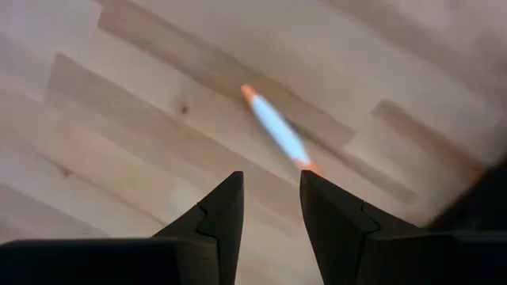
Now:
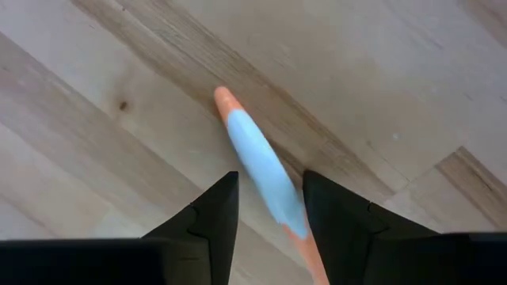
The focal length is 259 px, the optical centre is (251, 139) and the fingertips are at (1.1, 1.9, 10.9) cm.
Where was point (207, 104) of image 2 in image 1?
[238, 99]
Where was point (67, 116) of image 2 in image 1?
[147, 123]
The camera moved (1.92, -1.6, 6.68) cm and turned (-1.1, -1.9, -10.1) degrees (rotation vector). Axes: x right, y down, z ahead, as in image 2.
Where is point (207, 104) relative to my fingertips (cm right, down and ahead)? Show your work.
Match in image 1: (238, 99)
Lens distortion: small
Without the rotation = (238, 99) rotated by (1.1, 1.9, 10.1) degrees = (254, 93)
Shift in x = 254 - 207 = 47 px
Pixels from centre = 254 - 251 = 3 px
Depth = (focal length · move right - pixels from centre · move ahead) / shift = (259 · 1.92 - 3 · 6.68) / 47 = (497.28 - 20.04) / 47 = 477.24 / 47 = 10.2 cm
Right of the camera = (x - centre x) · depth / focal length = (207 - 251) · 10.2 / 259 = -1.7 cm
Down from the camera = (y - centre y) · depth / focal length = (104 - 139) · 10.2 / 259 = -1.4 cm
From the fingertips = (right, down, depth) - fingertips = (-1.7, -1.4, 10.2) - (1.1, 1.9, 10.9) = (-2.8, -3.3, -0.7) cm
Is that point where the fingertips would close? no
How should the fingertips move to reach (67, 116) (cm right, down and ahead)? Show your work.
Match in image 1: (147, 123)
Lens distortion: small
Without the rotation = (147, 123) rotated by (1.1, 1.9, 10.1) degrees = (161, 101)
Shift in x = 161 - 67 = 94 px
Pixels from centre = 161 - 251 = -90 px
Depth = (focal length · move right - pixels from centre · move ahead) / shift = (259 · 1.92 - (-90) · 6.68) / 94 = (497.28 - (-601.2)) / 94 = 1098.48 / 94 = 11.7 cm
Right of the camera = (x - centre x) · depth / focal length = (67 - 251) · 11.7 / 259 = -8.3 cm
Down from the camera = (y - centre y) · depth / focal length = (116 - 139) · 11.7 / 259 = -1.0 cm
From the fingertips = (right, down, depth) - fingertips = (-8.3, -1.0, 11.7) - (1.1, 1.9, 10.9) = (-9.4, -2.9, 0.8) cm
Is that point where the fingertips would close? no
